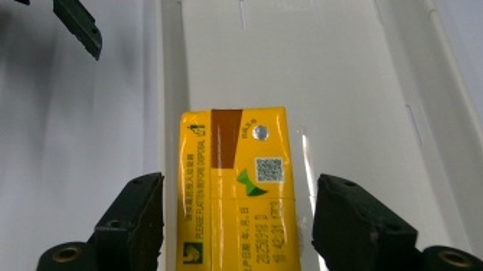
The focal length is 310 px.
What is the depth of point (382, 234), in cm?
6.8
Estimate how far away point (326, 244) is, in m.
0.091
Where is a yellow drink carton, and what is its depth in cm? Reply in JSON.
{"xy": [237, 193], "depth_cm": 10.8}
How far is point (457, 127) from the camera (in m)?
0.205
